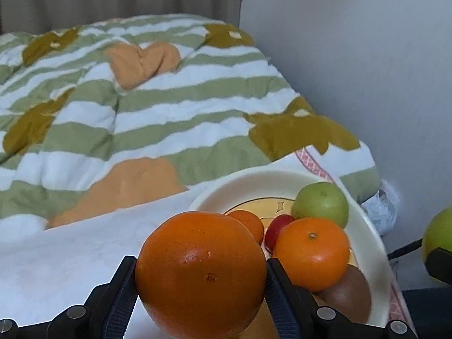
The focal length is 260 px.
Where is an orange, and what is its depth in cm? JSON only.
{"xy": [200, 266], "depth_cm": 9.1}
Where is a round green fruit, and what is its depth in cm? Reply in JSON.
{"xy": [323, 199], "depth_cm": 19.9}
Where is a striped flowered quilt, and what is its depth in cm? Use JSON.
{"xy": [73, 124], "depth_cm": 46.2}
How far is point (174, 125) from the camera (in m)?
0.543
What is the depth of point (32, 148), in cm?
43.1
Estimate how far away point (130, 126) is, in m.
0.554
